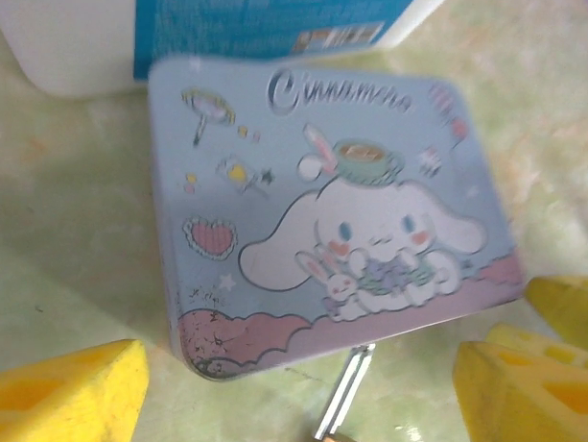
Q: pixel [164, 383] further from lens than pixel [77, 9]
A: Yes
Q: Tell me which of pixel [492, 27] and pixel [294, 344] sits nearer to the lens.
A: Pixel [294, 344]
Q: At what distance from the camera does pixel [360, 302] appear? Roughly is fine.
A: Approx. 15 cm
